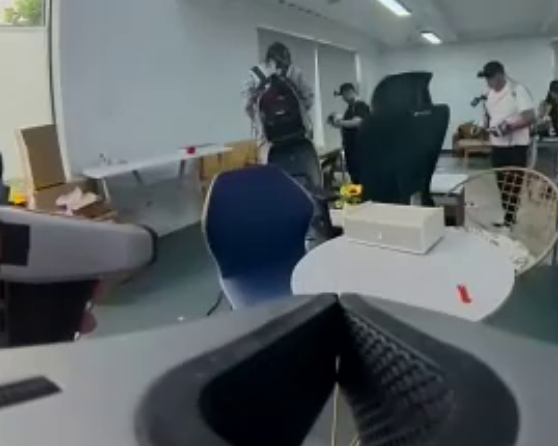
> How far away from the viewer does the spot at pixel (129, 148) sit, in centimetres? Round it. Write numbers in words.
Two hundred eighty centimetres.
> For the log: distance between the spot at pixel (129, 148) and the spot at pixel (206, 92), in centimetres? Round it. Write numbers in words.
One hundred seven centimetres.
> depth from camera for the spot at pixel (386, 260)
Give it in centimetres. Round it. Write numbers in words.
Seventy-two centimetres.
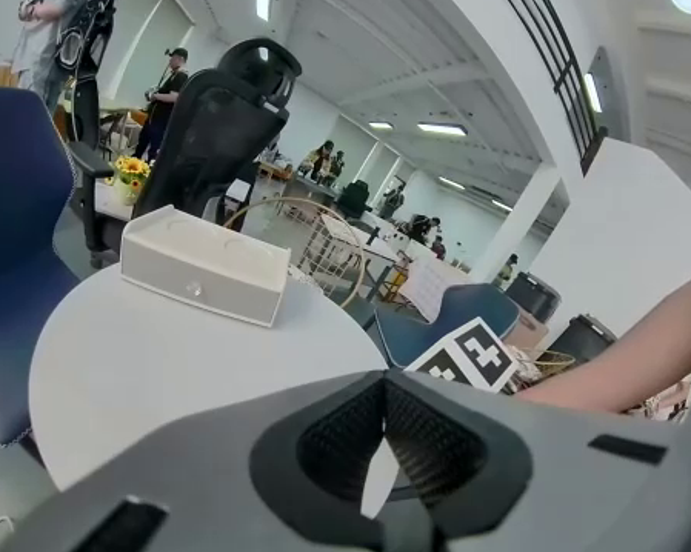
> How far away from the viewer does the spot at pixel (217, 311) sit, in centimetres? Round it. Write numbers in words.
Thirty-three centimetres.
> For the log: distance between the spot at pixel (217, 311) and the spot at pixel (417, 151), in centimetres? Round it. Write numbers in words.
Five hundred sixteen centimetres.
> depth from camera for the spot at pixel (450, 254)
Give it in centimetres. Round it. Write numbers in words.
Four hundred sixty-three centimetres.
